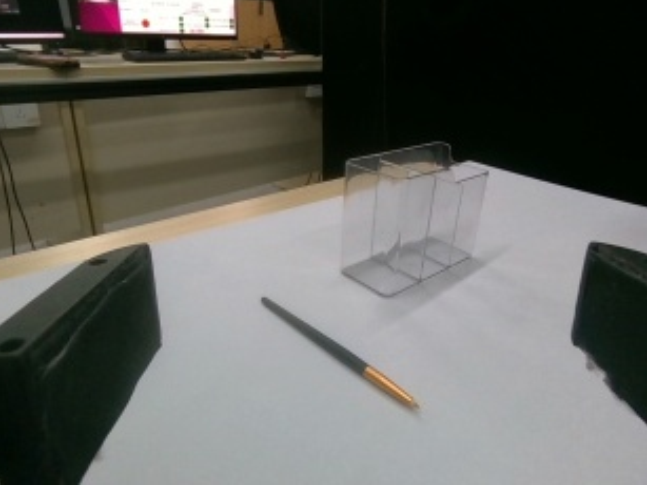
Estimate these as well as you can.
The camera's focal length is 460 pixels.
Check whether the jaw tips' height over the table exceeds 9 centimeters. Yes.
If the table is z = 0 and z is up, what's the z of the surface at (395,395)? 0.0 centimeters.
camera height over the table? 20.2 centimeters.
